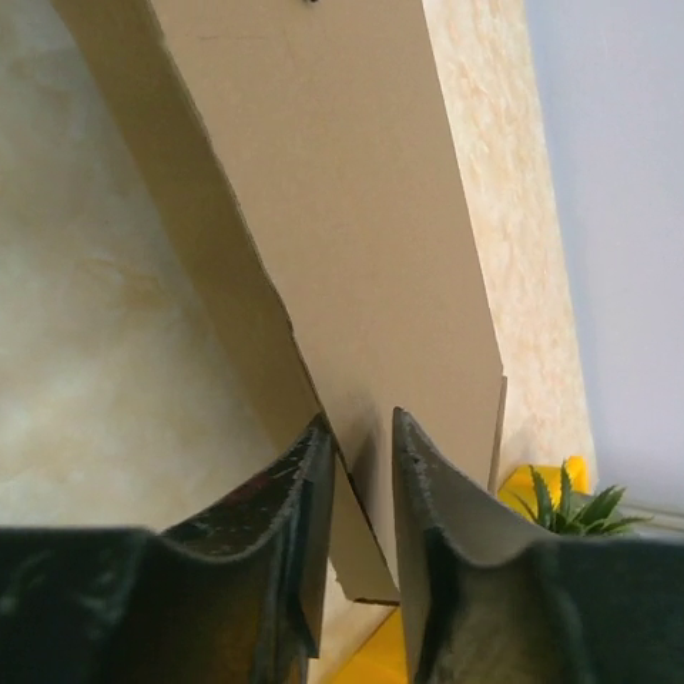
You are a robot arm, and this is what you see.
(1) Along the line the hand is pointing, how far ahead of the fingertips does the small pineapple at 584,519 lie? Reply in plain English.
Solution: 7.4 cm more.
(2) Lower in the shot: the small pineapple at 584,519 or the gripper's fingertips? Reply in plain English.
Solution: In the shot, the small pineapple at 584,519 appears lower than the gripper's fingertips.
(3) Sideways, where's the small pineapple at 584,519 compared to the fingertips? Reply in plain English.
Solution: Roughly 14.7 cm to the right for the small pineapple at 584,519.
